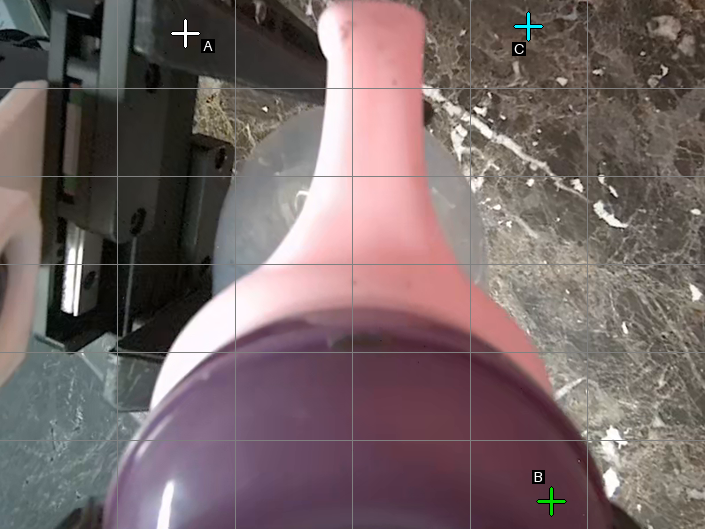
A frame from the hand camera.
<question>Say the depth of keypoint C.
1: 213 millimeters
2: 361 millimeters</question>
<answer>2</answer>
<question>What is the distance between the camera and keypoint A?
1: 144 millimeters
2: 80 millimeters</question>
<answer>1</answer>
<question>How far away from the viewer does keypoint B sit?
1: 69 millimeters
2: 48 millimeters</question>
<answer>1</answer>
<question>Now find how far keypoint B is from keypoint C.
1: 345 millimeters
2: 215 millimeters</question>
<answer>1</answer>
